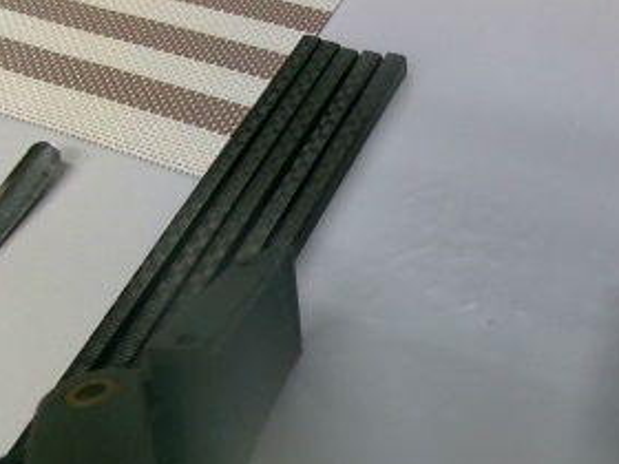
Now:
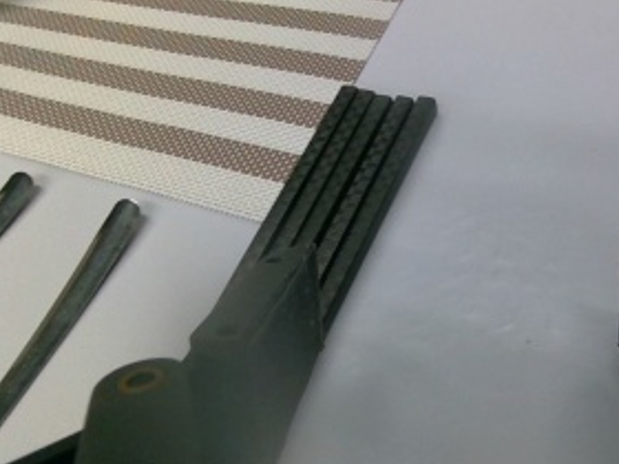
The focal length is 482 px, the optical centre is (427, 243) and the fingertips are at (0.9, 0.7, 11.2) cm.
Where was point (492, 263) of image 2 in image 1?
[459, 236]
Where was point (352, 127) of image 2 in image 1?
[312, 80]
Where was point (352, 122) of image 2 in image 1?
[312, 75]
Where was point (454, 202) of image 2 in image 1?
[420, 168]
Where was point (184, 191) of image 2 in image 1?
[115, 138]
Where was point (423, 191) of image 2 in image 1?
[386, 154]
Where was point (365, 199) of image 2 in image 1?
[321, 159]
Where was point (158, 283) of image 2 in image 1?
[77, 239]
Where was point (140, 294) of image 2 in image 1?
[55, 251]
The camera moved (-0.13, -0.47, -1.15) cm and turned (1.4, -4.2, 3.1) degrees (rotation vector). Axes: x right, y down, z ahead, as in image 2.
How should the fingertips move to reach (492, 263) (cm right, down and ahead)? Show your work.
In image 1: (459, 236)
Lens distortion: small
With the camera's turn undone = (459, 236) rotated by (-1.4, 4.2, -3.1) degrees = (495, 245)
Parallax in y = 245 - 263 = -18 px
Pixels from centre = 245 - 243 = 2 px
Depth = (focal length * move down - pixels from centre * move ahead) / parallax = (482 * (-0.47) - 2 * (-1.15)) / (-18) = (-226.54 - (-2.3)) / (-18) = -224.24 / (-18) = 12.5 cm
Right of the camera = (x - centre x) * depth / focal length = (492 - 427) * 12.5 / 482 = 1.7 cm
Down from the camera = (y - centre y) * depth / focal length = (263 - 243) * 12.5 / 482 = 0.5 cm
From the fingertips = (right, down, depth) - fingertips = (1.7, 0.5, 12.5) - (0.9, 0.7, 11.2) = (0.8, -0.2, 1.3) cm
Between the fingers? maybe
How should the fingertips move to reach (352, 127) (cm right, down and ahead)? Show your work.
In image 1: (312, 80)
Lens distortion: small
With the camera's turn undone = (312, 80) rotated by (-1.4, 4.2, -3.1) degrees = (341, 101)
Parallax in y = 101 - 127 = -26 px
Pixels from centre = 101 - 243 = -142 px
Depth = (focal length * move down - pixels from centre * move ahead) / parallax = (482 * (-0.47) - (-142) * (-1.15)) / (-26) = (-226.54 - 163.3) / (-26) = -389.84 / (-26) = 15.0 cm
Right of the camera = (x - centre x) * depth / focal length = (352 - 427) * 15.0 / 482 = -2.3 cm
Down from the camera = (y - centre y) * depth / focal length = (127 - 243) * 15.0 / 482 = -3.6 cm
From the fingertips = (right, down, depth) - fingertips = (-2.3, -3.6, 15.0) - (0.9, 0.7, 11.2) = (-3.2, -4.3, 3.8) cm
Between the fingers? no
